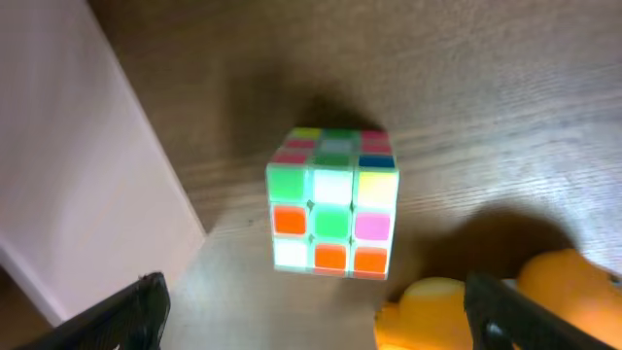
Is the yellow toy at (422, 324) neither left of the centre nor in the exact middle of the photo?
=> Yes.
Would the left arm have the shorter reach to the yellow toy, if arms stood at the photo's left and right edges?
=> No.
